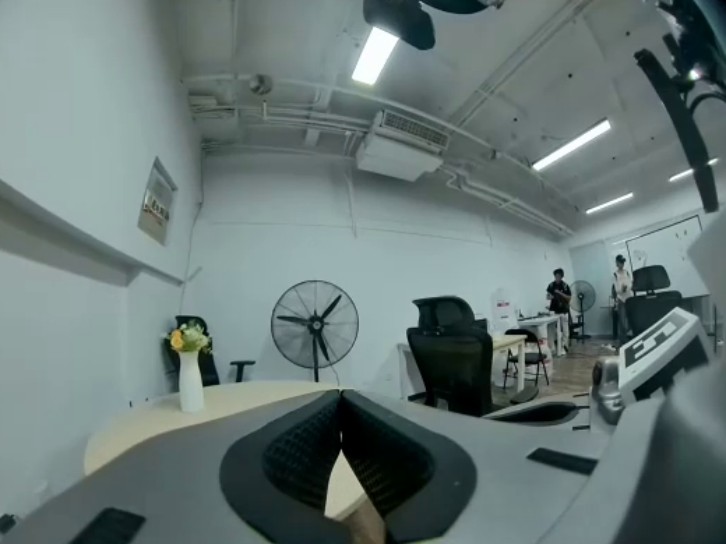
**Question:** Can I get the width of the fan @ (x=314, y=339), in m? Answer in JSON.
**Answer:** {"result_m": 0.8}

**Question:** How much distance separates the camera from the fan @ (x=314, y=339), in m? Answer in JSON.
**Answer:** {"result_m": 1.9}

